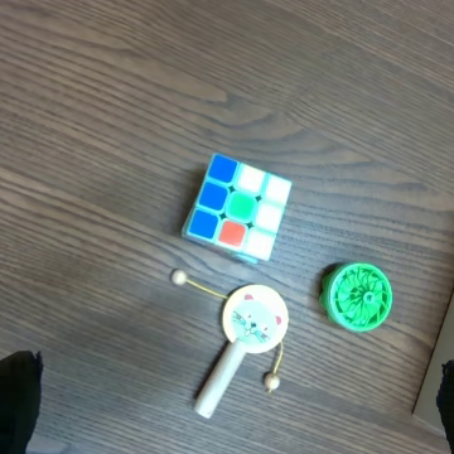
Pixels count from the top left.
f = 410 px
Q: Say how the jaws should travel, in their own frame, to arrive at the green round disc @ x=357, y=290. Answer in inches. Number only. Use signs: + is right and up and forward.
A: (3, -4, 7)
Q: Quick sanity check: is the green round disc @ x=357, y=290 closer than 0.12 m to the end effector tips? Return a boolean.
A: false
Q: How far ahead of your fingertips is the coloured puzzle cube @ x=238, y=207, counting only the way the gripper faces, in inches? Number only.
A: 7
